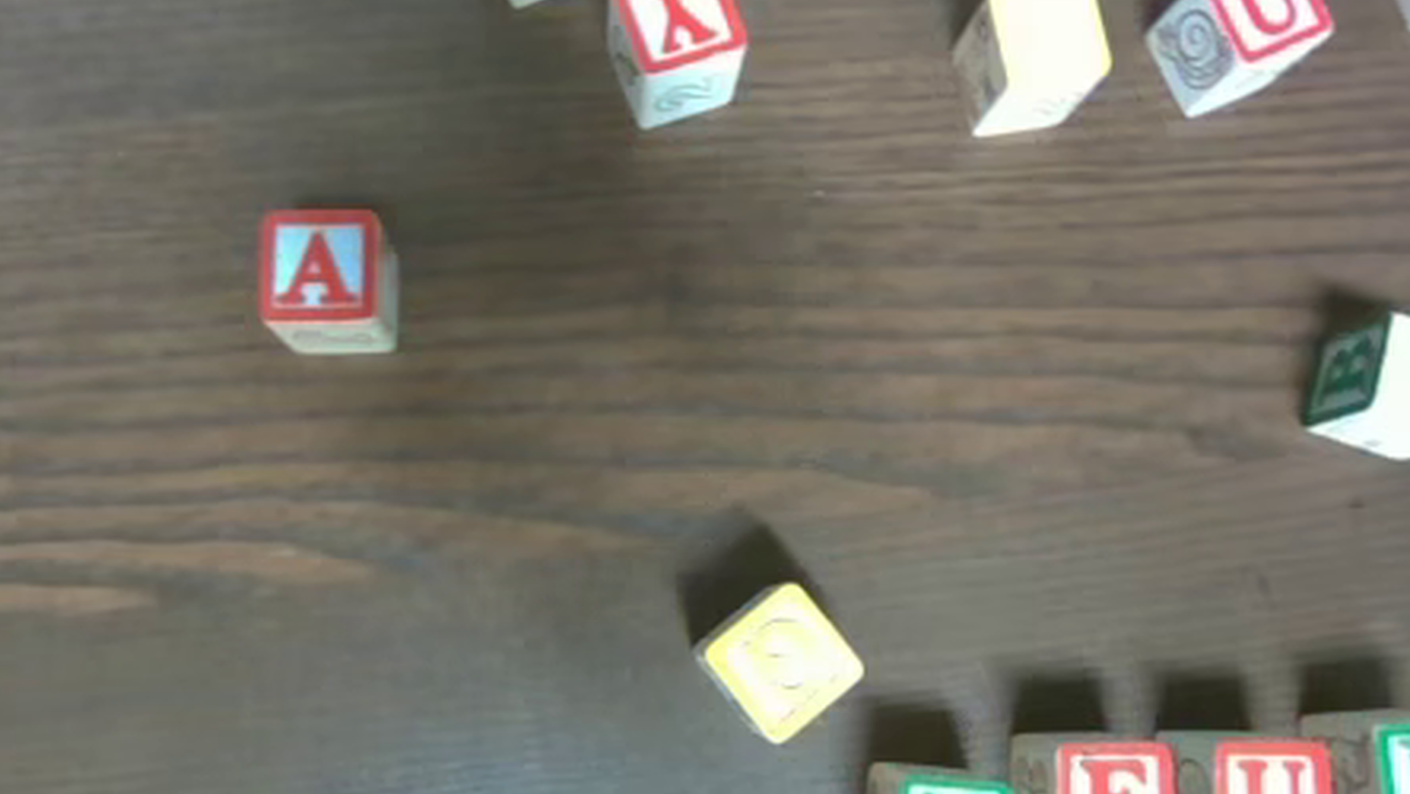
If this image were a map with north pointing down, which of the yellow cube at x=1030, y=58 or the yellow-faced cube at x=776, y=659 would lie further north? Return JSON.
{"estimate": "the yellow-faced cube"}

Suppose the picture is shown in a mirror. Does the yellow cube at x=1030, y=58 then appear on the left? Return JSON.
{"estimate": "yes"}

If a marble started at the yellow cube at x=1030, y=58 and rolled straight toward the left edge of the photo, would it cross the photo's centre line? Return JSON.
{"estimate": "yes"}

